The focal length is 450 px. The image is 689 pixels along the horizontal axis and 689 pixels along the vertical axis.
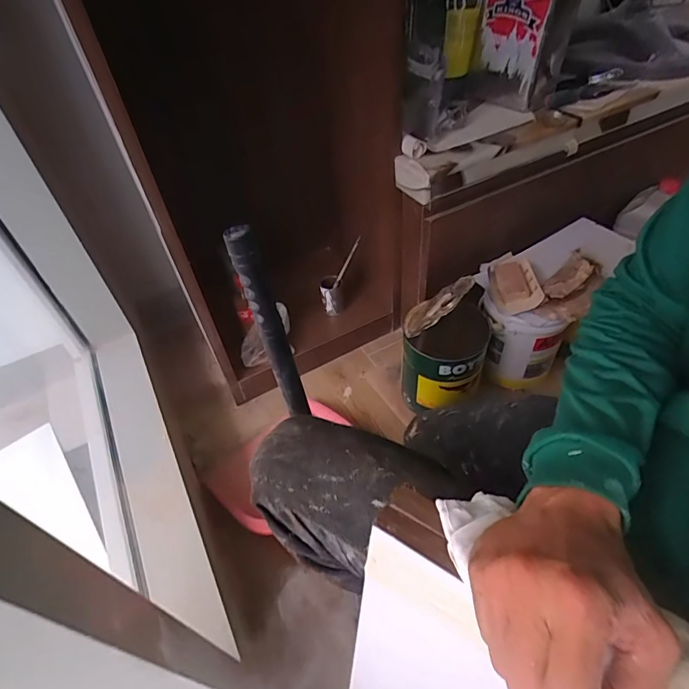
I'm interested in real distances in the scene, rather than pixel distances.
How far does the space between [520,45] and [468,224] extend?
0.344 metres

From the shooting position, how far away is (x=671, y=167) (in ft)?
3.651

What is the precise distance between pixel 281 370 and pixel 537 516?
0.333m

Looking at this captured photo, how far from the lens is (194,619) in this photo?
683 millimetres

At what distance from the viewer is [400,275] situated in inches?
40.92

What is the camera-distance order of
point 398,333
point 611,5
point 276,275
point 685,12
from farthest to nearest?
point 685,12 → point 611,5 → point 398,333 → point 276,275

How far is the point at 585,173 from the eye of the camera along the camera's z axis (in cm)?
101.0

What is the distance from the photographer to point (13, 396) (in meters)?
1.175

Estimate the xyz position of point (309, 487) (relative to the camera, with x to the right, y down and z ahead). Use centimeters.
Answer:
(-3.4, 14.0, 43.6)

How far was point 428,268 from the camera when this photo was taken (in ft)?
3.058

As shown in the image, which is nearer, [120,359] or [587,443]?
[587,443]

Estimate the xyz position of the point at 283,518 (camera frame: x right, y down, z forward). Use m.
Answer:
(-0.063, 0.178, 0.459)

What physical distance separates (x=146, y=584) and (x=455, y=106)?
0.988m

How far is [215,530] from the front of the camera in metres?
0.784

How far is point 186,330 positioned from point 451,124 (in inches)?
31.78

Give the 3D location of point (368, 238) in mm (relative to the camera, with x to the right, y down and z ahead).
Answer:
(55, -243, 1017)

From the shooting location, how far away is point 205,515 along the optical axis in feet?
2.602

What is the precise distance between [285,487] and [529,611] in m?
0.270

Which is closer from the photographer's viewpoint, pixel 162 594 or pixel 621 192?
pixel 162 594

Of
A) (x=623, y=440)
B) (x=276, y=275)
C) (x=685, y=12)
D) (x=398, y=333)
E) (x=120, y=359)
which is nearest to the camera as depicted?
(x=623, y=440)

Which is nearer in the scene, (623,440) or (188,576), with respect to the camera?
(623,440)

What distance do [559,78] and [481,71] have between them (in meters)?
0.159

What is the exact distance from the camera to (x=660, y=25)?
3.387 feet
